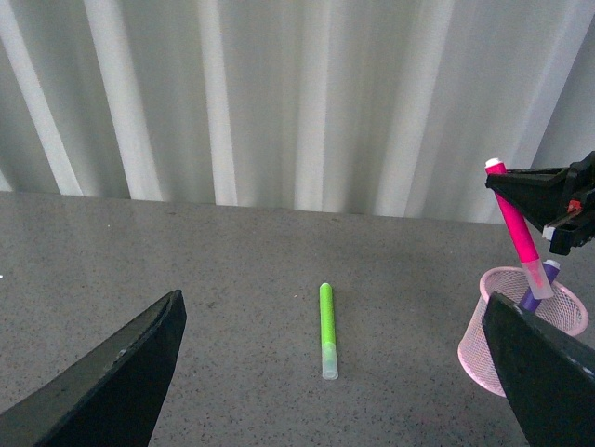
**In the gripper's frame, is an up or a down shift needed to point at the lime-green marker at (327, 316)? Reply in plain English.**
In the gripper's frame, pointing straight at the lime-green marker at (327, 316) requires the gripper to move down.

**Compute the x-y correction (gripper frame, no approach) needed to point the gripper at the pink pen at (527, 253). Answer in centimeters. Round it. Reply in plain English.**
In the gripper's own frame, pointing the fingers straight at the pink pen at (527, 253) calls for a shift of 19 centimeters to the right and 11 centimeters down.

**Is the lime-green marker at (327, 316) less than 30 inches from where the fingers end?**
Yes

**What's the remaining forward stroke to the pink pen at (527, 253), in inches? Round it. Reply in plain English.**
Moving straight along its axis, the tool tip reaches the level of the pink pen at (527, 253) after 7 inches.

